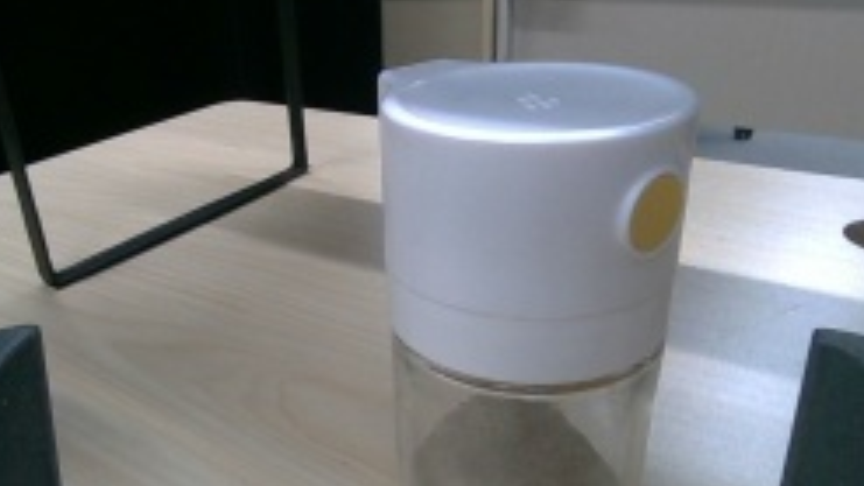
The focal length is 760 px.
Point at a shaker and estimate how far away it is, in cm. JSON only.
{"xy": [536, 148], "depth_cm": 12.5}
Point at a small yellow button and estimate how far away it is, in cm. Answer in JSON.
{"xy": [662, 201], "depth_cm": 13.4}
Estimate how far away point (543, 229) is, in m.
0.130
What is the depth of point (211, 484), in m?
0.245
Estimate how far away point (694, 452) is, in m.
0.244
